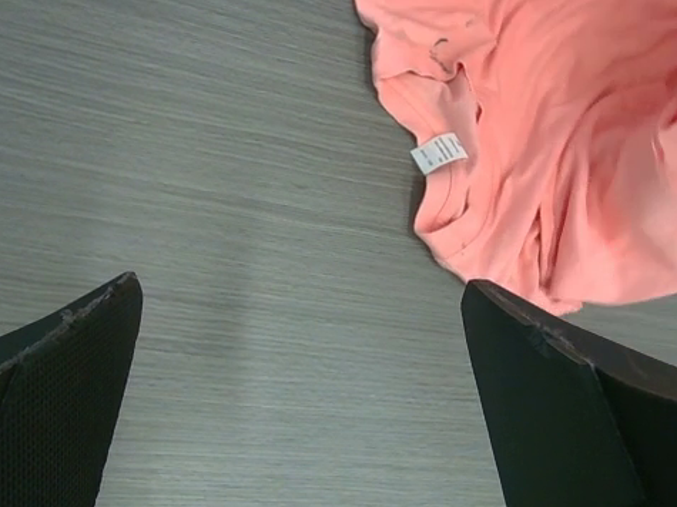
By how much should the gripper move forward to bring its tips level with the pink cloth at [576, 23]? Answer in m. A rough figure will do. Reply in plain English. Along the gripper's pointing direction, the pink cloth at [576, 23] lies ahead of the fingertips by 0.35 meters.
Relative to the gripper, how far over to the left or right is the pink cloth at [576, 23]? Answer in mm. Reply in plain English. The left-right offset of the pink cloth at [576, 23] with respect to the end effector is 226 millimeters right.
